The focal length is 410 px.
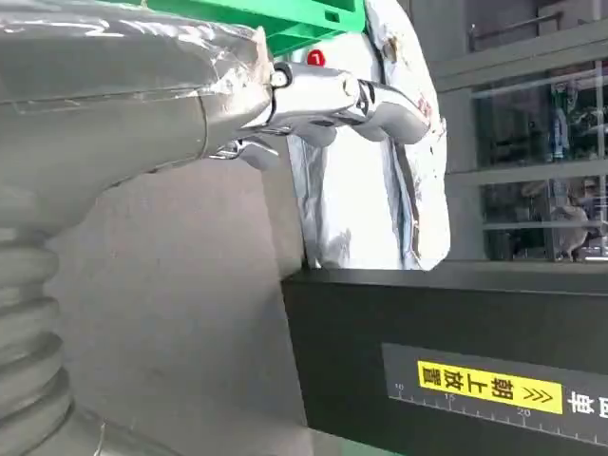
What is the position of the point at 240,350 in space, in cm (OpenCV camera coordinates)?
(-4.6, 9.0, 30.5)

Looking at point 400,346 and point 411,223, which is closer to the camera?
point 400,346

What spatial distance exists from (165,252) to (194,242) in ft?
0.07

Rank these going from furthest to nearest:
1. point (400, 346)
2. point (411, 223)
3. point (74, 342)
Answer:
point (411, 223)
point (400, 346)
point (74, 342)

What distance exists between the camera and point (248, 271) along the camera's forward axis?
31.7cm

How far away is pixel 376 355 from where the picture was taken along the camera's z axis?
0.990 feet

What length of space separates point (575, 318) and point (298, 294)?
0.19 meters

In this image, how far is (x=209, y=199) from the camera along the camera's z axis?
29.1cm

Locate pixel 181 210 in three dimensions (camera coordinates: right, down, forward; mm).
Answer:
(-80, -12, 271)

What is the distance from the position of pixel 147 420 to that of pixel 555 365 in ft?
0.79

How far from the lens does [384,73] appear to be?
0.44 meters

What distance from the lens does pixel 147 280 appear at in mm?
249

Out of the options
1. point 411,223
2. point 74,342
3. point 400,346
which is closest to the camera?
point 74,342

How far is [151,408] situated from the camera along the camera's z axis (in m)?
0.24

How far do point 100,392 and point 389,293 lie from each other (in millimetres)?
185

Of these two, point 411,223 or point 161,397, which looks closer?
point 161,397

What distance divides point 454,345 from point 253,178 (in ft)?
0.63

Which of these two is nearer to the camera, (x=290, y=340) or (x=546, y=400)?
(x=546, y=400)

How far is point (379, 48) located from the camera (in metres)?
0.44

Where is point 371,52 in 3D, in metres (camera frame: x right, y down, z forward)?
(0.073, -0.187, 0.434)

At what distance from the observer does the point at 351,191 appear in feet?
1.25

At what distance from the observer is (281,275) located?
346 mm

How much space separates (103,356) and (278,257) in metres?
0.16
